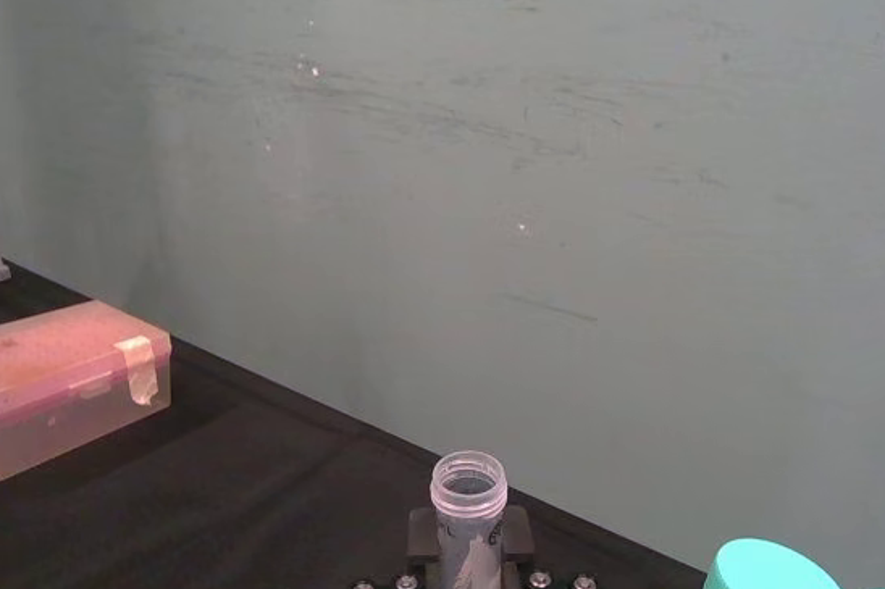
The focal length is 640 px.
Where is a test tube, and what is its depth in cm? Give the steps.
Pixel: (469, 481)
Edge pixels: (441, 554), (501, 554)
Span in the image = 501 - 441 = 60 px
Actual span ≈ 1.4 cm
Depth = focal length × actual span / span in the image = 640 × 1.4 / 60 = 14.9 cm
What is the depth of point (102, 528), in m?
0.322
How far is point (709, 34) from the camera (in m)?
0.577
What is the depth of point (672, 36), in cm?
59.2
